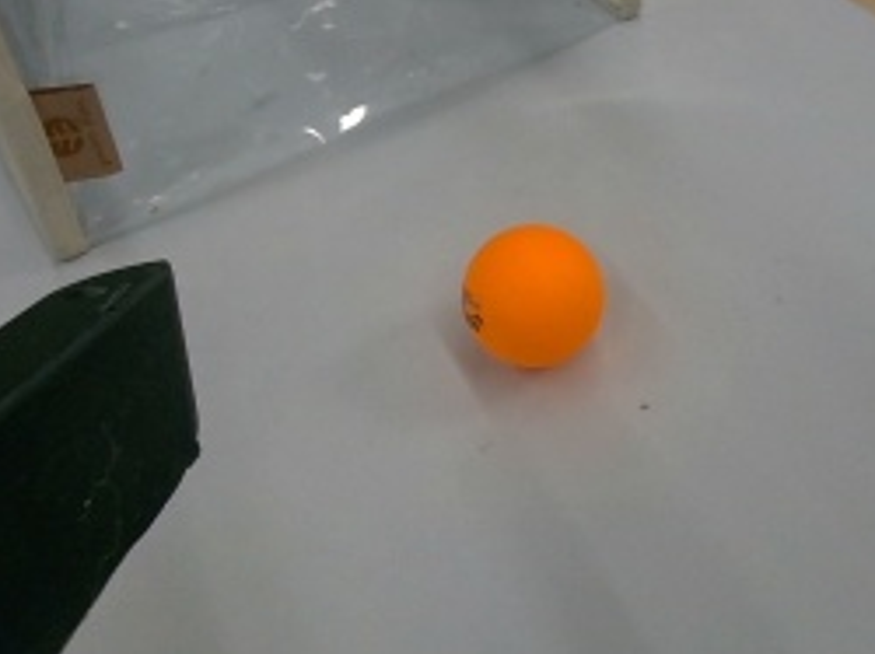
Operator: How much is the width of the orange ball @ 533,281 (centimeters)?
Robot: It measures about 3.9 centimeters.
